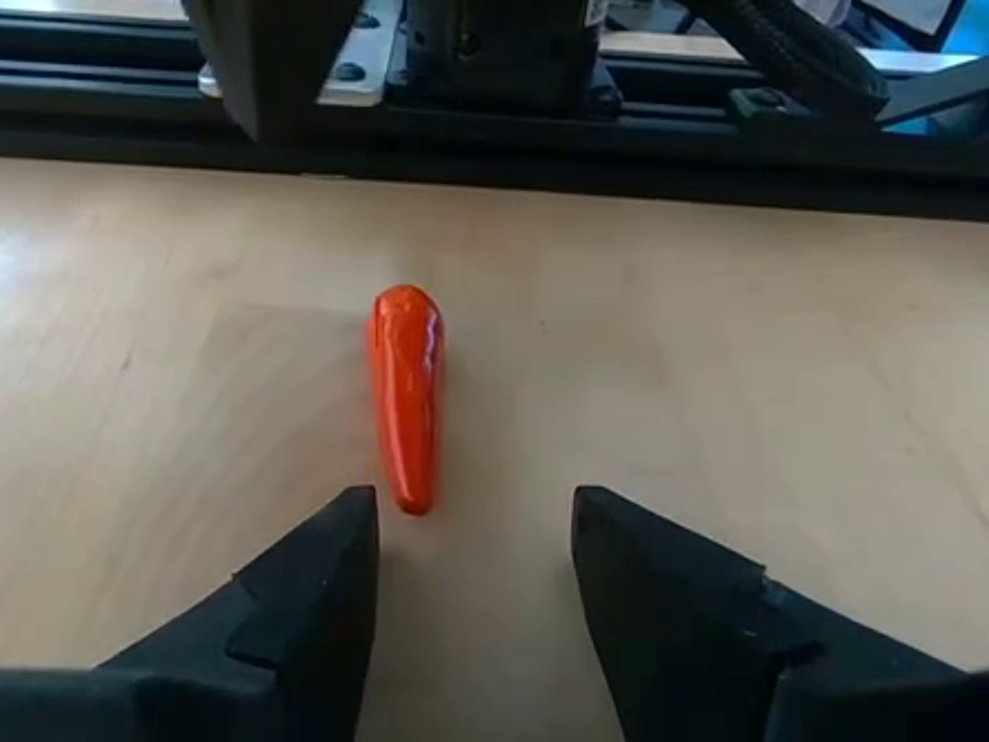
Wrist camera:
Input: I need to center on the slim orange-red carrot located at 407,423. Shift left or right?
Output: Left.
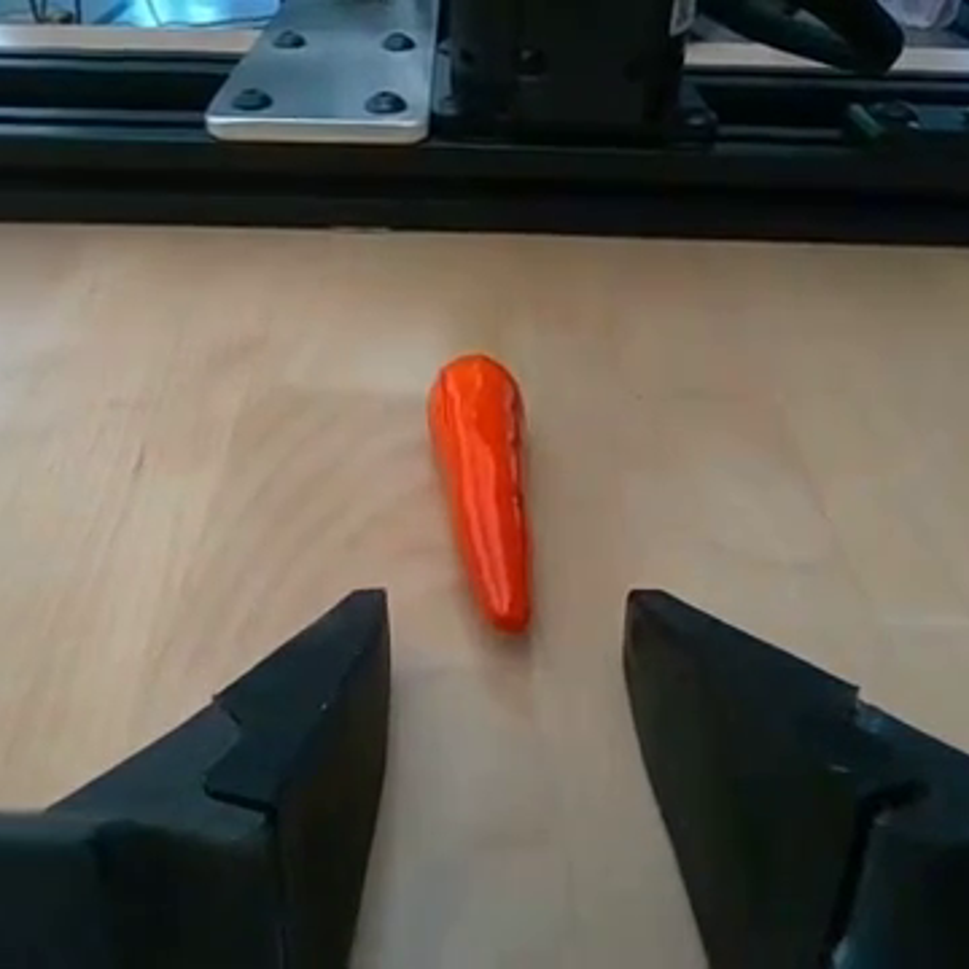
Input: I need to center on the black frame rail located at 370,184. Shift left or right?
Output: Left.
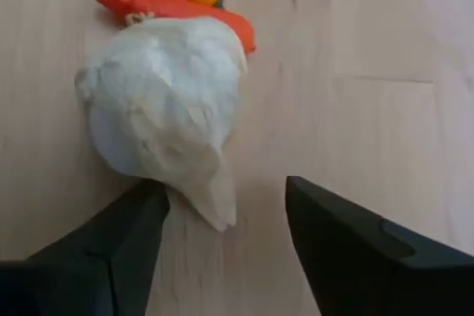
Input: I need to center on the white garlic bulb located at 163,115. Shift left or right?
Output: Left.
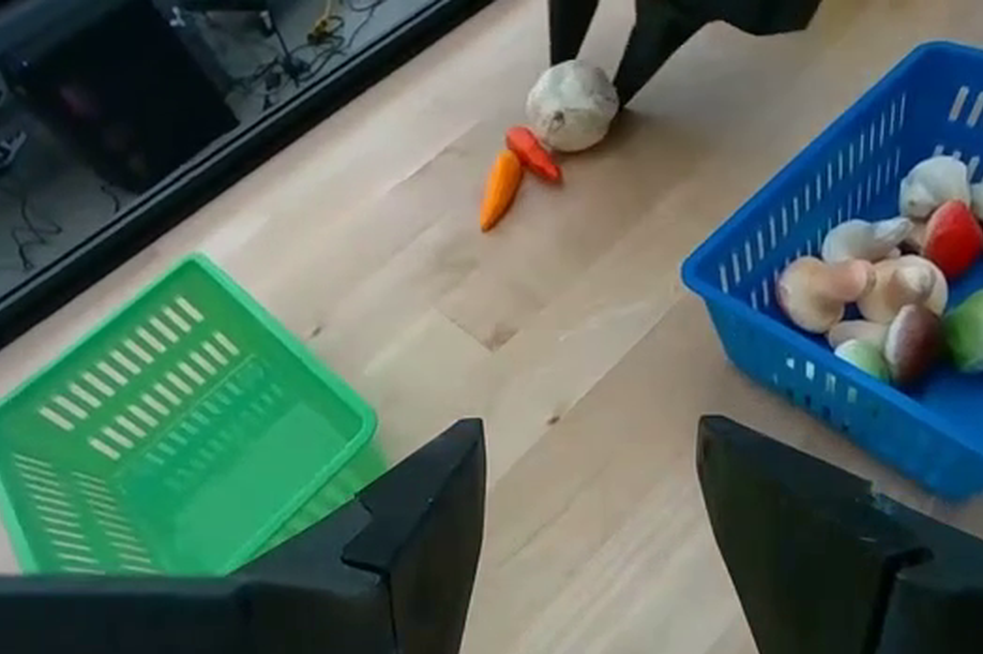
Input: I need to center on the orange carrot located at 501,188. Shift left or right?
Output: Left.
